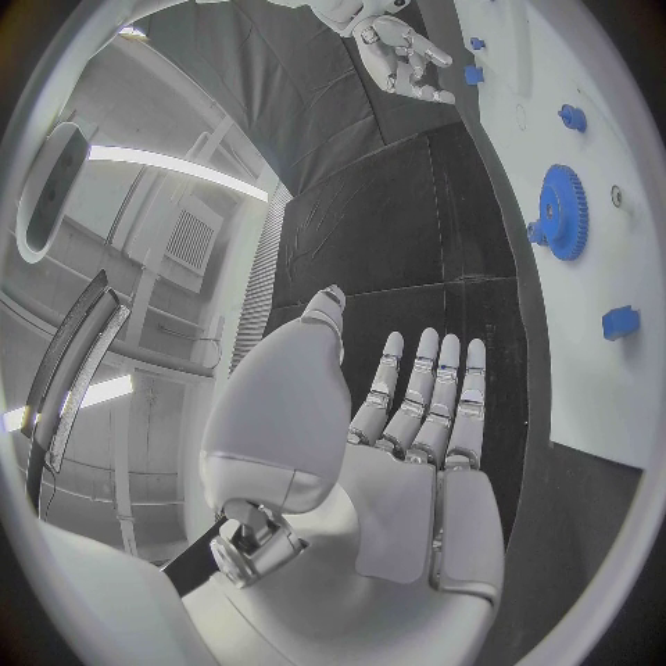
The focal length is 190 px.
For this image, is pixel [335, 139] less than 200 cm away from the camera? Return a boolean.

True

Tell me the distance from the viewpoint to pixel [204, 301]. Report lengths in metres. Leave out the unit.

2.112

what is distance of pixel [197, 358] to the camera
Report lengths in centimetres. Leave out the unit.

198.3

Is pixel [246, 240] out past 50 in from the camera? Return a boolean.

True

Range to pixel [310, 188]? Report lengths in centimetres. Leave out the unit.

124.5

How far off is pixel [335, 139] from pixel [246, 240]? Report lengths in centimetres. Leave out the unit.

144.6

